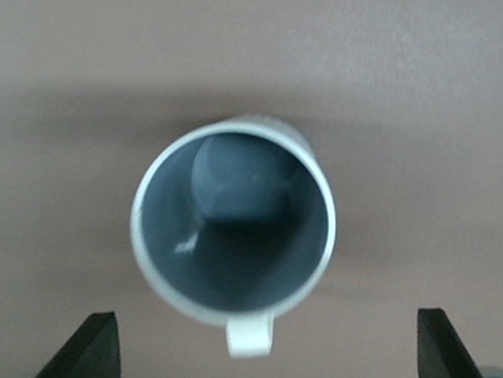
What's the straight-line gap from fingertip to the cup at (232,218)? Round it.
14 cm away.
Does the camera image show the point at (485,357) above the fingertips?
No.
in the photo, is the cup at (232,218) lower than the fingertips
No.
